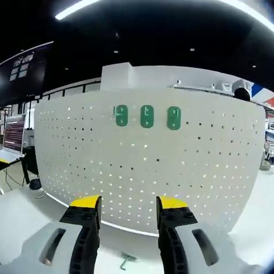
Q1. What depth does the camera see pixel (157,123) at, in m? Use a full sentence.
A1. From the viewpoint of this photo, pixel (157,123) is 0.226 m away.

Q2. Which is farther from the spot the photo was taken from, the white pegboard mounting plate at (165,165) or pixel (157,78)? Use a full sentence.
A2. When the white pegboard mounting plate at (165,165) and pixel (157,78) are compared by camera distance, the farther is pixel (157,78).

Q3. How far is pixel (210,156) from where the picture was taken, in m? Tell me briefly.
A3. The distance between the lens and pixel (210,156) is 0.206 m.

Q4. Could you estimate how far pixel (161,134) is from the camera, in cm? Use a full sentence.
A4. From where the picture was taken, pixel (161,134) is about 22.7 cm away.

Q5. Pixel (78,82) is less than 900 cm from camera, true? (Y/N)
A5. Y.

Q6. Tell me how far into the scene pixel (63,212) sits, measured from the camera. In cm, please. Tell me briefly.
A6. The z-distance from the camera to pixel (63,212) is 29.2 cm.

